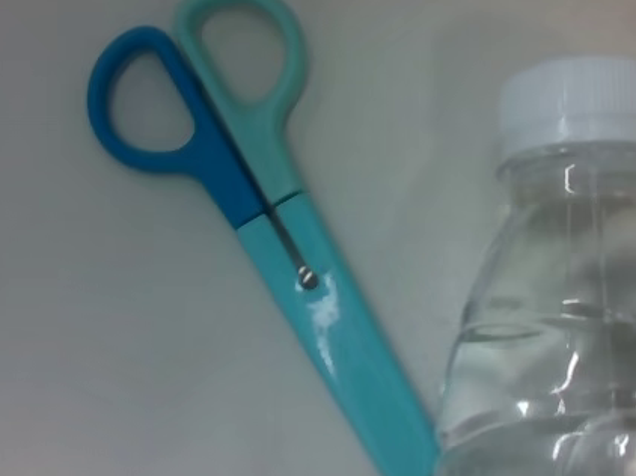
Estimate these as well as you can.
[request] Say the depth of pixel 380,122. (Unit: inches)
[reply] 8.2 in.
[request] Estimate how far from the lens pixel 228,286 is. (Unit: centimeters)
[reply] Estimated at 20.8 cm.
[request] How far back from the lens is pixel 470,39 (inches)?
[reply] Roughly 8.3 in from the viewpoint.
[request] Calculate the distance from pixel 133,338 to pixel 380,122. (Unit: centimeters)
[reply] Roughly 7.5 cm in a straight line.
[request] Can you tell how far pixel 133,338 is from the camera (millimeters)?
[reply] About 209 mm.
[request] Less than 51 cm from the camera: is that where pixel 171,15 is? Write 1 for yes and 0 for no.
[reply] 1
